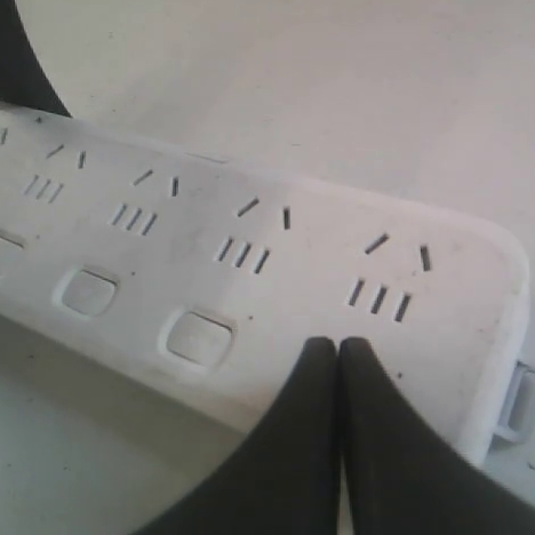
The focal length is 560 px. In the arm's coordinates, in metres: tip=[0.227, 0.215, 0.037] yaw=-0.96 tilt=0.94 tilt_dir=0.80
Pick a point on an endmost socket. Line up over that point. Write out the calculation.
Endmost socket: pixel (391, 286)
Spot straight below the gripper: (352, 426)
Offset right in the picture ≈ 0.016 m
Offset up in the picture ≈ 0.021 m
Picture right, in the arm's axes = (cos(yaw), sin(yaw)) = (cos(-0.96), sin(-0.96)) = (0.574, -0.819)
Picture up, in the arm's axes = (-sin(yaw), cos(yaw)) = (0.819, 0.574)
Move = offset right × picture right + offset up × picture up = 0.016 × (0.574, -0.819) + 0.021 × (0.819, 0.574) = (0.026, -0.001) m
New position = tip + move = (0.227, 0.215) + (0.026, -0.001) = (0.253, 0.214) m
Length of the move = √(0.026² + (-0.001)²) = 0.026 m
Lined up to begin with (within 0.02 m)? 0.026 ≥ 0.02, so no
